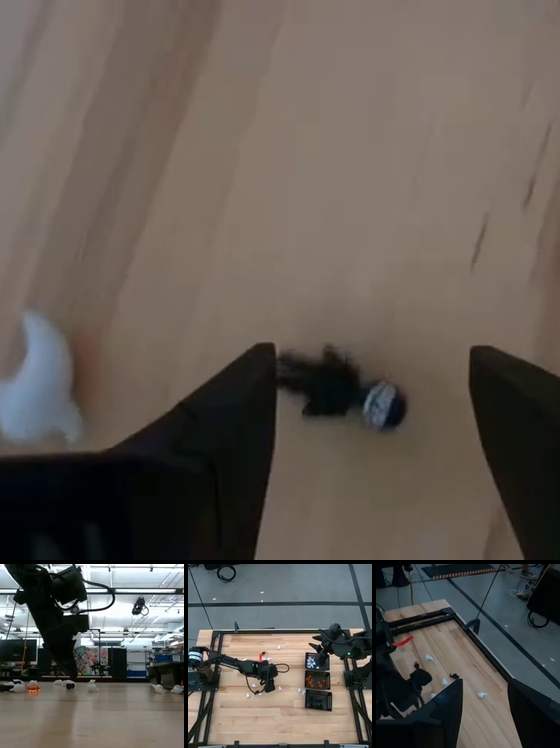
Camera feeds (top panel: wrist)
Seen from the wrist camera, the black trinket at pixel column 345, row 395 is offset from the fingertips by 0.011 m left.
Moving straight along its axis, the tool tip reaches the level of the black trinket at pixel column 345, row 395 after 0.014 m.
